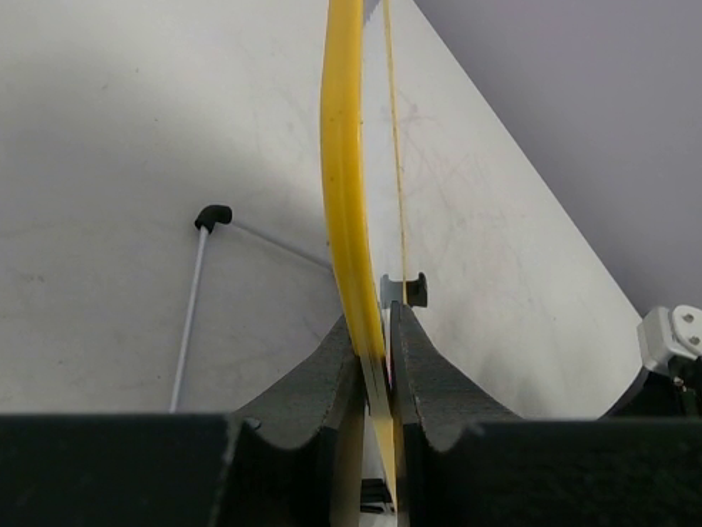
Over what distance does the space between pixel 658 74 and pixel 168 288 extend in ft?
2.223

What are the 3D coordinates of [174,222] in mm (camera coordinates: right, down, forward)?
(-102, -24, 330)

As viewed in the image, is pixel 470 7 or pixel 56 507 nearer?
pixel 56 507

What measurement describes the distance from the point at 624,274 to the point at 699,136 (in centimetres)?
23.0

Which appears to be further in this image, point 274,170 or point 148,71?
point 274,170

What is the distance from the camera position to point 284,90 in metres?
0.458

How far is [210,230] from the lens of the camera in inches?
13.49

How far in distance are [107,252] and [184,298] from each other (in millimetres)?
46

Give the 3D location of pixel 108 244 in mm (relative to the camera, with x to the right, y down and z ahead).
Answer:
(-126, -10, 298)

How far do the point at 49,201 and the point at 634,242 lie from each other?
772mm

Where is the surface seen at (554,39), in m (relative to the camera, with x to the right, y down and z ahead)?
(0.275, -0.303, 0.731)

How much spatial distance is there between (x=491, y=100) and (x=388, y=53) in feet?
0.816

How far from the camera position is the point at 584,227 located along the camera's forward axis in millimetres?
828

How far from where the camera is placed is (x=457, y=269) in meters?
0.513

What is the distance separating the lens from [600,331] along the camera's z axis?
0.672 m

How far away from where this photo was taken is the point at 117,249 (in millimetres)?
299

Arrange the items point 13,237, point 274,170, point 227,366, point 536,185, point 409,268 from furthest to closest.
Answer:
point 536,185
point 409,268
point 274,170
point 227,366
point 13,237

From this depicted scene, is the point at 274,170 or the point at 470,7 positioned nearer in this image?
the point at 274,170

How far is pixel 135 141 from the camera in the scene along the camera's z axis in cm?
33.7

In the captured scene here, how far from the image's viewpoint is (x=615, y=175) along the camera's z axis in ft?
2.539

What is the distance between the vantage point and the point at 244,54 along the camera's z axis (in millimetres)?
445

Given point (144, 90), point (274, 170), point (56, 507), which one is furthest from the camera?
point (274, 170)

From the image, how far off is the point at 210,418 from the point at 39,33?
0.365m
